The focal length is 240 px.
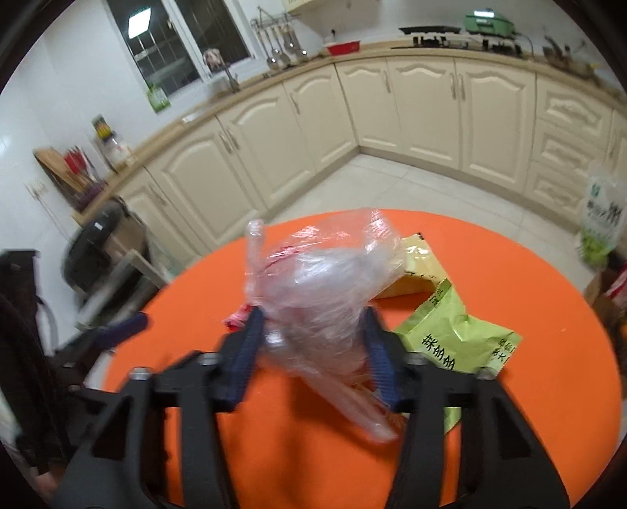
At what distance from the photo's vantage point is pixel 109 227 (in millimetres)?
483

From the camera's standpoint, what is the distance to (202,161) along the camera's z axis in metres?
1.08

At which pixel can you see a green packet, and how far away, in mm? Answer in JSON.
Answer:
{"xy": [455, 337], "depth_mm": 121}

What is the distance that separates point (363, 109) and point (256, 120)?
0.73 meters

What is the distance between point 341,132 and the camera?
1.57 m

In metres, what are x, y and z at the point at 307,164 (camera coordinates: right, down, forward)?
(-0.020, -0.582, 1.512)

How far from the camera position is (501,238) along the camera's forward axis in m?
0.17

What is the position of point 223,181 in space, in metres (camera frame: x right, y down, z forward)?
(-0.468, -0.386, 1.213)

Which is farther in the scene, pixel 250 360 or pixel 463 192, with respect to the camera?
pixel 463 192

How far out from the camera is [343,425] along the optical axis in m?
0.13

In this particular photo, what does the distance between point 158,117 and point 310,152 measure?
110.3 centimetres

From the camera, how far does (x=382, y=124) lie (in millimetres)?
1372

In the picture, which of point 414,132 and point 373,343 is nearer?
point 373,343

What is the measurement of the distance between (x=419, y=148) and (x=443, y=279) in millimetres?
1446

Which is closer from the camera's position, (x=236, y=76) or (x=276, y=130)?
(x=276, y=130)

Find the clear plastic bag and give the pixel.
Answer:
[318,282]

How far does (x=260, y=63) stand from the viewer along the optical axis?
1.47m

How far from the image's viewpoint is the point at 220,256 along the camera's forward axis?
0.28m

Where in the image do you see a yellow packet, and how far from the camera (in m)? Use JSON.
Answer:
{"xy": [415, 266], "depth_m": 0.163}

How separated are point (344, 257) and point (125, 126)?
5.902 ft
